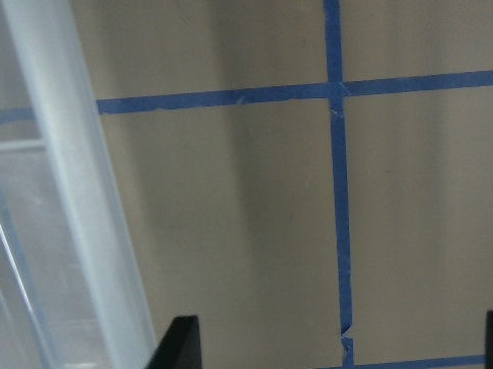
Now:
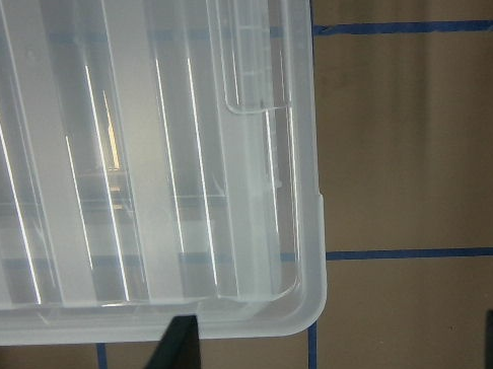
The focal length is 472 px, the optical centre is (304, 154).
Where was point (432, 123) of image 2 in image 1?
[185, 229]
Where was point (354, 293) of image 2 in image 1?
out of view
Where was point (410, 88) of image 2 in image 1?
[142, 187]
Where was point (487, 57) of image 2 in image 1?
[244, 140]
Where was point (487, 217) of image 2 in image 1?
[285, 337]
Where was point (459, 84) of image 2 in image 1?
[211, 178]
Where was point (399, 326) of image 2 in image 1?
out of view
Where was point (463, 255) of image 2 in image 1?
out of view
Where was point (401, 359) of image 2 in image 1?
out of view
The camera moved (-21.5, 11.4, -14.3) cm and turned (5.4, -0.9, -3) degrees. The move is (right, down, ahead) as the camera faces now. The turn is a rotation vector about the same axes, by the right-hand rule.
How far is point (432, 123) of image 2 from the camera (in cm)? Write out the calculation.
Match in image 1: (185, 229)
Lens distortion: small
Without the rotation = (185, 229) rotated by (-5.4, 0.9, 3) degrees = (186, 269)
Shift in x = 186 - 432 = -246 px
Pixels from centre = 186 - 304 = -118 px
Depth = (focal length * move right - pixels from centre * move ahead) / shift = (472 * (-21.5) - (-118) * (-14.3)) / (-246) = (-10148 - 1687.4) / (-246) = -11835.4 / (-246) = 48.1 cm
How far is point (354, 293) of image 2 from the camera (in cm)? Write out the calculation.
Match in image 1: out of view, so can't triangulate
Estimated depth ≈ 53.3 cm
